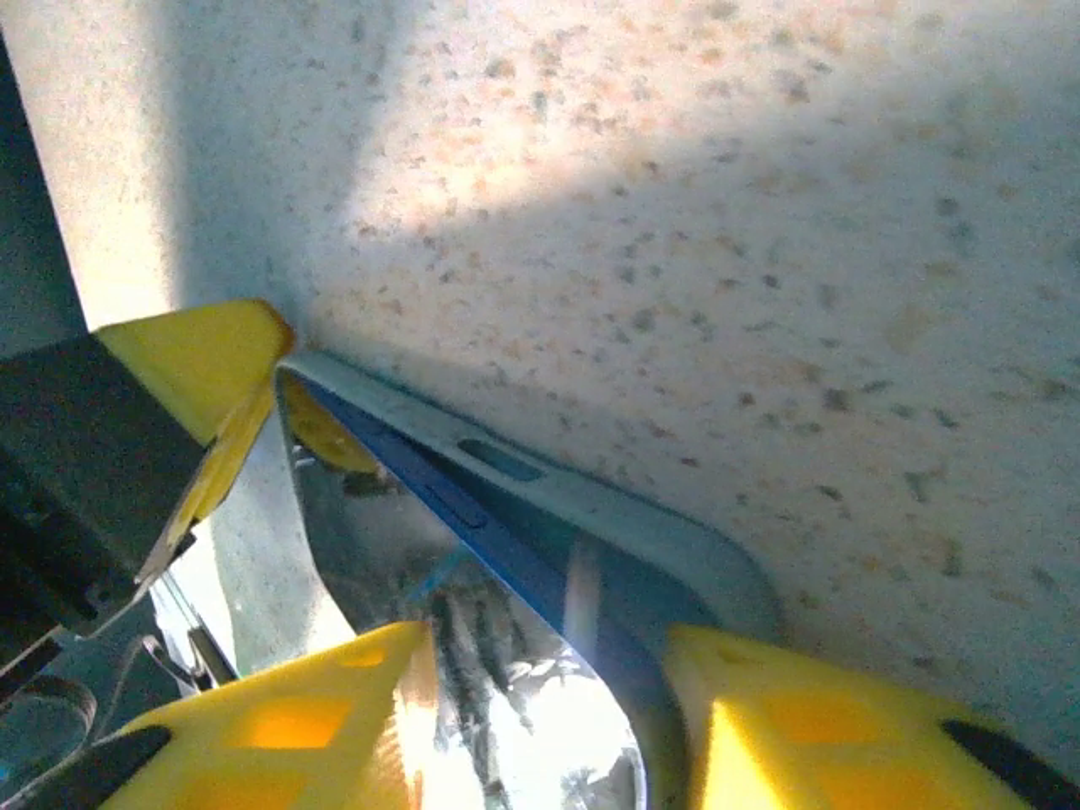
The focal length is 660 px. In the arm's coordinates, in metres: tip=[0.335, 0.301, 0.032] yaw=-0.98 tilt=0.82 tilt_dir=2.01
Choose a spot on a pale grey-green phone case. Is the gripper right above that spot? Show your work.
Pale grey-green phone case: at (675, 540)
Going straight down, the gripper lands at: (563, 649)
Offset right in the image: about 0.008 m
Offset up in the image: about 0.015 m
Image right, in the arm's axes = (cos(yaw), sin(yaw)) = (cos(-0.98), sin(-0.98)) = (0.557, -0.830)
Image up, in the arm's axes = (-sin(yaw), cos(yaw)) = (0.830, 0.557)
Move = offset right * image right + offset up * image up = 0.008 * (0.557, -0.830) + 0.015 * (0.830, 0.557) = (0.017, 0.002) m
Goal = tip + move = (0.335, 0.301) + (0.017, 0.002) = (0.352, 0.303) m
Distance to move = sqrt(0.017^2 + 0.002^2) = 0.017 m
Lined up (within 0.02 m)? 0.017 < 0.02, so yes
